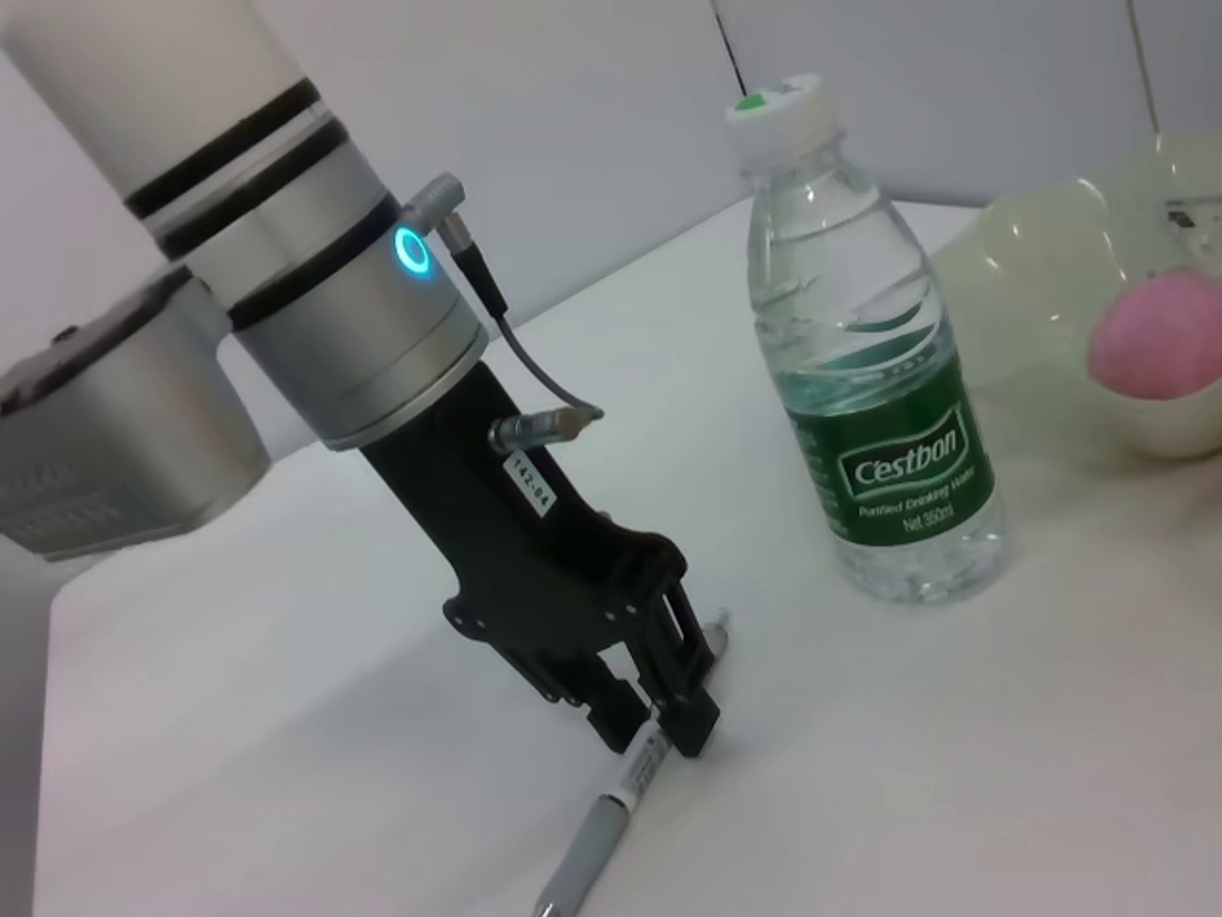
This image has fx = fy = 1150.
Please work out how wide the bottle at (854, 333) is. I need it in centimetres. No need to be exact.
It's about 6 cm across.
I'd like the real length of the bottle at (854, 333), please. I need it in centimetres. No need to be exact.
18 cm end to end.
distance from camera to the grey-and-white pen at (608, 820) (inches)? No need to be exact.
14 in, roughly.
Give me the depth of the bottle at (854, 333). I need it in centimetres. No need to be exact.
The depth is 35 cm.
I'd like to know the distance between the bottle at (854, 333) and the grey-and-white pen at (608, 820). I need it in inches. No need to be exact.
Somewhere around 7 in.
